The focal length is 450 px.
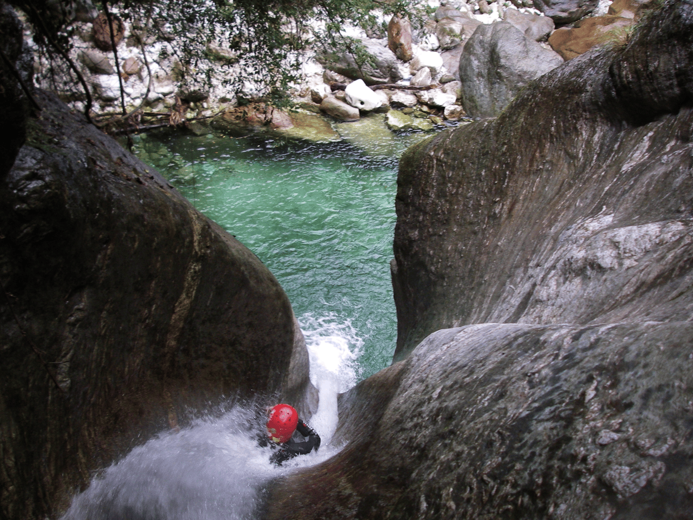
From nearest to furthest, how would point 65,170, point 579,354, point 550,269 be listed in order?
point 579,354
point 65,170
point 550,269

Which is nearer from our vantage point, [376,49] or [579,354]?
[579,354]

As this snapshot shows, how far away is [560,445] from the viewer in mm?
1899

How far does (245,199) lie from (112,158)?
801cm

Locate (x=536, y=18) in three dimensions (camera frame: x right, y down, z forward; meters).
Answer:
(7.98, -10.15, 18.76)

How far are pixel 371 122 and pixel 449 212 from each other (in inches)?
461

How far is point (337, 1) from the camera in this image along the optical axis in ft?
19.9

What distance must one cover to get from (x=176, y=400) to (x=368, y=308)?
17.0 feet

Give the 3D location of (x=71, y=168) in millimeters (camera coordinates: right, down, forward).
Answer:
(-1854, -617, 3017)

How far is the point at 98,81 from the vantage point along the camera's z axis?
1437 cm

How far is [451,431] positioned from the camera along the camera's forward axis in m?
2.43

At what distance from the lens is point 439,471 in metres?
2.31

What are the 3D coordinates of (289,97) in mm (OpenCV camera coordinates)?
(-932, -2634, 7247)

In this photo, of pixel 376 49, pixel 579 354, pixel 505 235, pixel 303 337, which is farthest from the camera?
pixel 376 49

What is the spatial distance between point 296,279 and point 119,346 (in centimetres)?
601

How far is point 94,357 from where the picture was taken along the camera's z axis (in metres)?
3.11

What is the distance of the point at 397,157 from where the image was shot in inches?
545

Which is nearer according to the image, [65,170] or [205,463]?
[65,170]

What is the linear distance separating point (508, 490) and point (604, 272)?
72.8 inches

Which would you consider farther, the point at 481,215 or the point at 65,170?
the point at 481,215

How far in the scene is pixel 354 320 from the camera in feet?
27.9

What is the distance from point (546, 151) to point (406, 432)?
11.1ft

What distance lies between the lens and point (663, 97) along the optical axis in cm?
371
